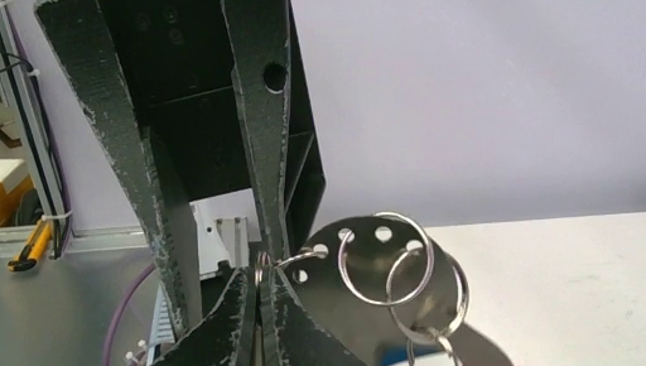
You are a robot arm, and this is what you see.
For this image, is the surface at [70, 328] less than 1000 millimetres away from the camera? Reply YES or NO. YES
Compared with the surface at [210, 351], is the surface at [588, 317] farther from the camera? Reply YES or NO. YES
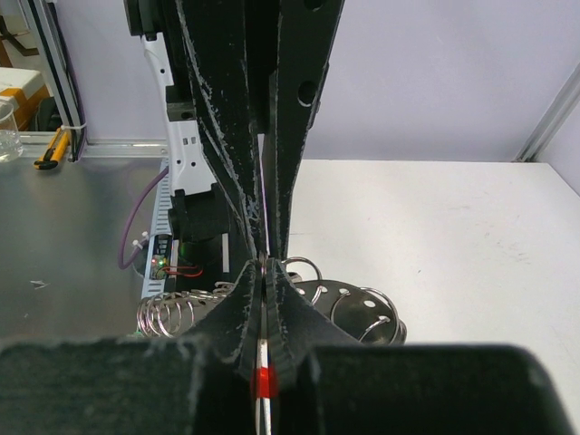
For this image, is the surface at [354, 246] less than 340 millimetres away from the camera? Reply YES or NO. NO
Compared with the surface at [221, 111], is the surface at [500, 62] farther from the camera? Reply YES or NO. YES
